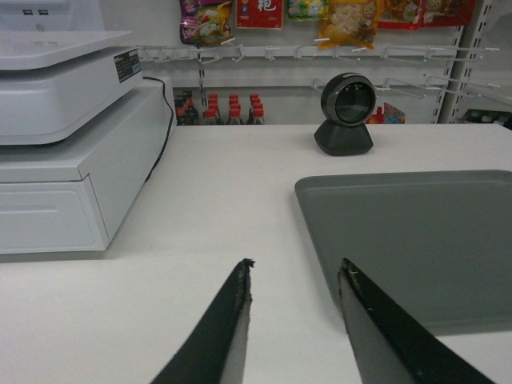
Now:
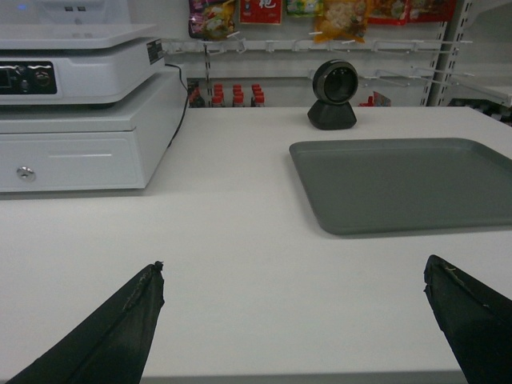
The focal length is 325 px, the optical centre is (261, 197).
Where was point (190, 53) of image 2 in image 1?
[182, 60]
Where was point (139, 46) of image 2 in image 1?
[101, 61]
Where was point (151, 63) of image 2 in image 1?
[121, 81]
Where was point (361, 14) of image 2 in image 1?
[370, 17]
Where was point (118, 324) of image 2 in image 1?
on the gripper
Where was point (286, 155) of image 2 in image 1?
[290, 193]
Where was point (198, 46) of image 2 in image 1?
[190, 53]
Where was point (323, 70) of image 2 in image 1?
[334, 85]
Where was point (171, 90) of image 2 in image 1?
[151, 110]
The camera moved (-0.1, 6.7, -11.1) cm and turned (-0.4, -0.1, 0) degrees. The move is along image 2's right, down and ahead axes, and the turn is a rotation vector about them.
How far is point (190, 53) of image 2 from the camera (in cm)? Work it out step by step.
Same point in image 1: (182, 60)
Lens distortion: small
With the camera's turn undone = (182, 60) rotated by (0.4, 0.1, 0) degrees = (182, 57)
Disparity in x = 182 − 190 = -8 px, too small to triangulate
Depth by eye ≈ 124.6 cm
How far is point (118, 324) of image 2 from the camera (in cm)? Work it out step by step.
Same point in image 1: it moves with the camera, so can't triangulate
Depth by eye ≈ 7.3 cm
